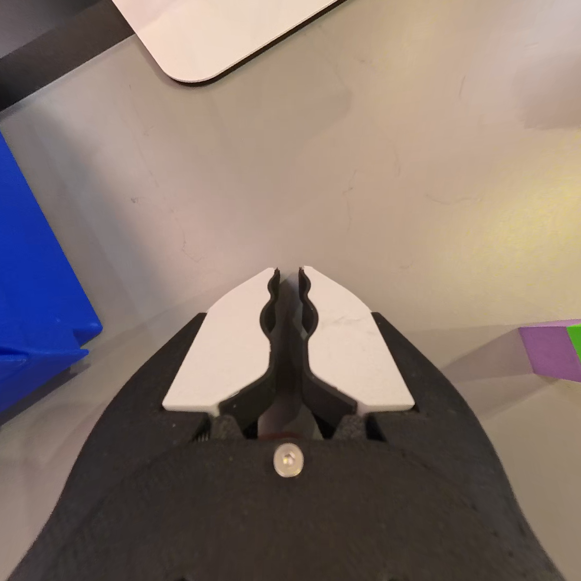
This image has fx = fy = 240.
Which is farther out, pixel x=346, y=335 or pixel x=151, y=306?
Pixel x=151, y=306 is further away.
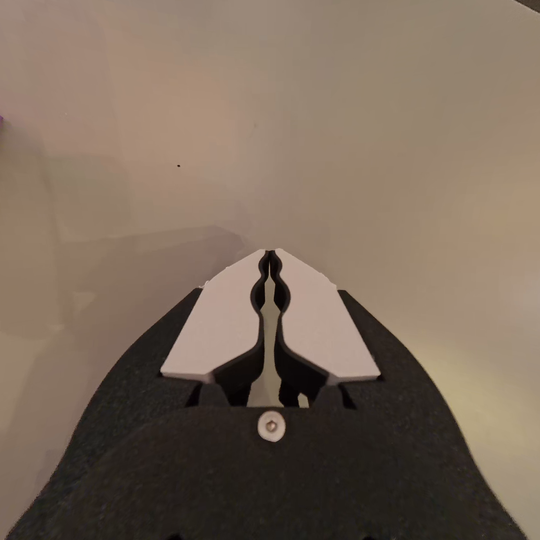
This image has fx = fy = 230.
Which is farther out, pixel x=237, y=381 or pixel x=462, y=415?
Pixel x=462, y=415 is further away.
